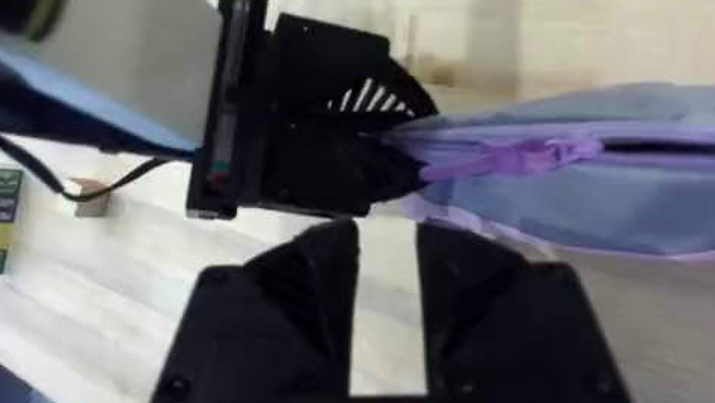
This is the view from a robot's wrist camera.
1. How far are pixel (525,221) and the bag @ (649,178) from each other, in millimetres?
78 millimetres
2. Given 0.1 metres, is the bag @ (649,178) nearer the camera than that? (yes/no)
no
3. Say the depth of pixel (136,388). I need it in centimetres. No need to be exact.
51 centimetres
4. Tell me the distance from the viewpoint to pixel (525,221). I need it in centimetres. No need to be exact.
28 centimetres
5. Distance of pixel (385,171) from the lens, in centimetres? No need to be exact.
26 centimetres
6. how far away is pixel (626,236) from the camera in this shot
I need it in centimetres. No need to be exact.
25 centimetres
